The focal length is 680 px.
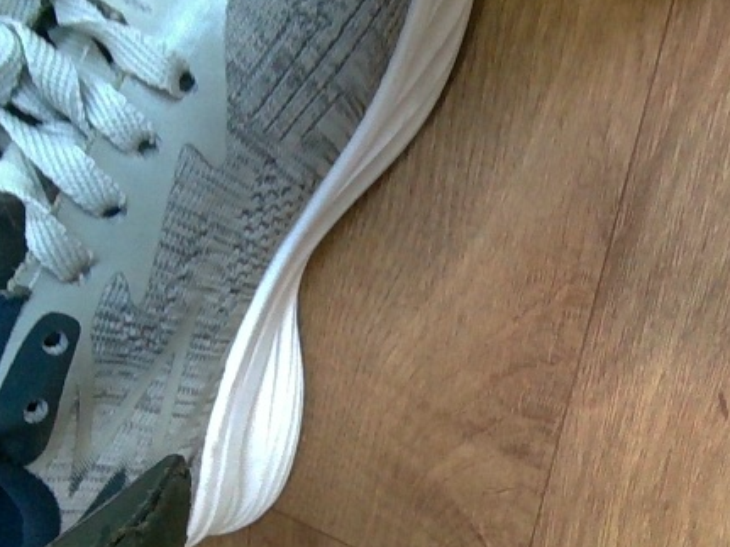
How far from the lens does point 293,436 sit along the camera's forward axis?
22.6 centimetres

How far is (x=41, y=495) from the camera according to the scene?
0.157 metres

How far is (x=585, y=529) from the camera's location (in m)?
0.188

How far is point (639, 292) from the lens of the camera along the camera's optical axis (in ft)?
0.552

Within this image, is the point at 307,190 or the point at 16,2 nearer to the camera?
the point at 16,2

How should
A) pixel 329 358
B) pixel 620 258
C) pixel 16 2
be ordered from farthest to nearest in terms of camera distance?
pixel 329 358 → pixel 620 258 → pixel 16 2

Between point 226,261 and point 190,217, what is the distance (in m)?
0.019

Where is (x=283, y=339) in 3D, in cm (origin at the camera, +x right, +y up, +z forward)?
(-2.5, -2.1, 21.0)

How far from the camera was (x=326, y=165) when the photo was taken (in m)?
0.169

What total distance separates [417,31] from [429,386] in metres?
0.101

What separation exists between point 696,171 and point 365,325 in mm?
105

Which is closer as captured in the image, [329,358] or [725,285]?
[725,285]

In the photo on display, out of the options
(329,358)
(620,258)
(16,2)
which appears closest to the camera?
(16,2)

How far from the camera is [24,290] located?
0.421 feet

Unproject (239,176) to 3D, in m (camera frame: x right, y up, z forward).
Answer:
(-0.027, 0.021, 0.150)

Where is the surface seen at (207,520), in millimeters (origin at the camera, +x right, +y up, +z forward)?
(-50, -79, 213)

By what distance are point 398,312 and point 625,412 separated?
0.072 m

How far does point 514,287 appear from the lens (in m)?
0.185

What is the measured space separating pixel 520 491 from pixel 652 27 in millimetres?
131

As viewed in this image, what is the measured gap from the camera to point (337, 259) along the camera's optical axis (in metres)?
0.213

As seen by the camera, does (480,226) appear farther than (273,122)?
Yes

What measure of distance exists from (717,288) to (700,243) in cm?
1.2

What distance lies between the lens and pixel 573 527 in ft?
0.623
